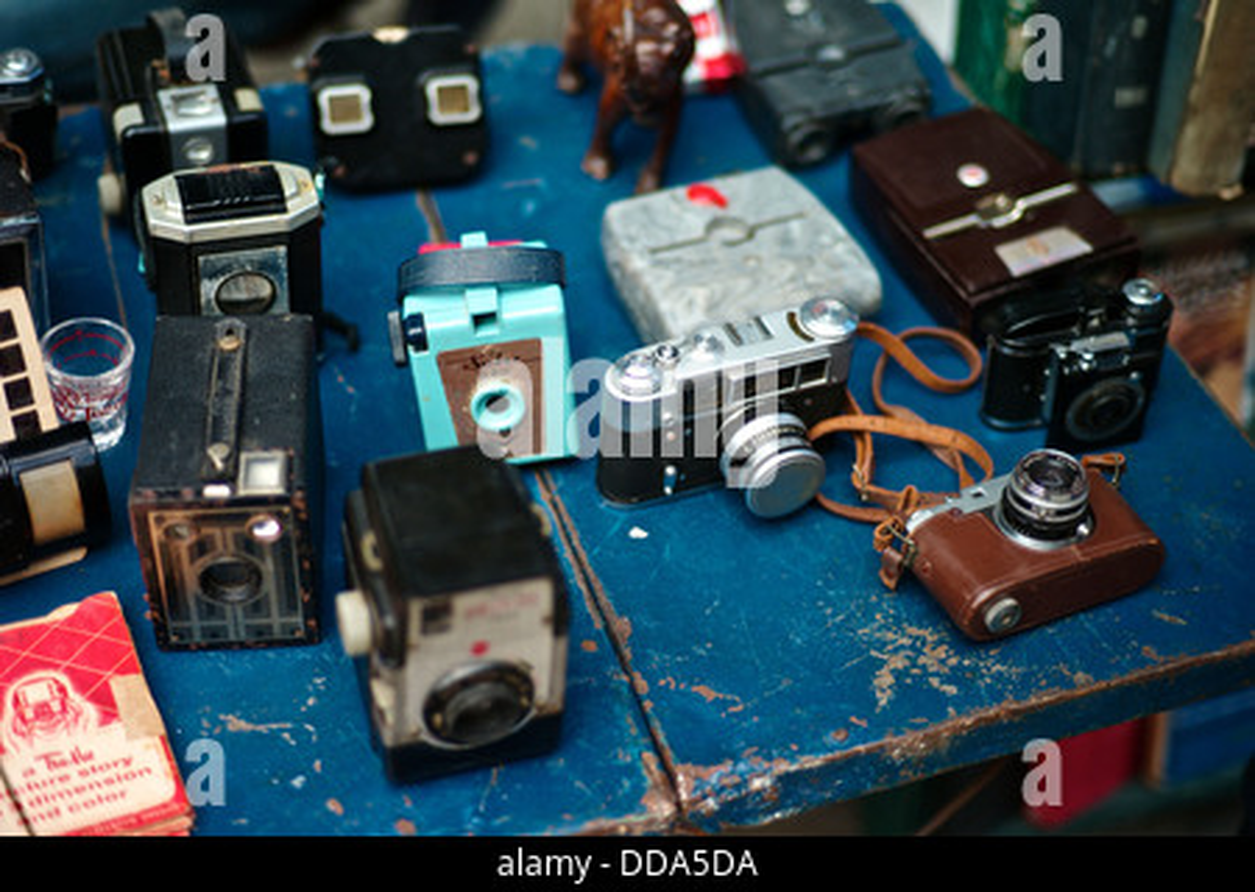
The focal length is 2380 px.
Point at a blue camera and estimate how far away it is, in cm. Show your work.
Pixel: (489, 347)
Edges: (458, 243), (520, 461)
Size in pixels = √((520 − 458)² + (461 − 243)²) = 227 px
Actual size ≈ 10.5 cm
Depth = focal length × actual size ÷ size in pixels = 2380 × 10.5 ÷ 227 = 110.1 cm
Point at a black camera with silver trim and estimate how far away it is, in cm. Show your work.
Pixel: (230, 483)
Edges: (230, 645), (232, 319)
Size in pixels = √((232 − 230)² + (645 − 319)²) = 326 px
Actual size ≈ 14.2 cm
Depth = focal length × actual size ÷ size in pixels = 2380 × 14.2 ÷ 326 = 103.7 cm
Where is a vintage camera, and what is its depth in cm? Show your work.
Pixel: (453, 614)
Edges: (430, 452), (475, 765)
Size in pixels = √((475 − 430)² + (765 − 452)²) = 316 px
Actual size ≈ 13.0 cm
Depth = focal length × actual size ÷ size in pixels = 2380 × 13.0 ÷ 316 = 97.9 cm
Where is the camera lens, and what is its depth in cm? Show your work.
Pixel: (773, 464)
Edges: (748, 422), (796, 508)
Size in pixels = √((796 − 748)² + (508 − 422)²) = 98 px
Actual size ≈ 4.6 cm
Depth = focal length × actual size ÷ size in pixels = 2380 × 4.6 ÷ 98 = 111.7 cm
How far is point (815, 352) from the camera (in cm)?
109.9
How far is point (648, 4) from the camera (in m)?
1.216
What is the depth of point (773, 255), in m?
1.209
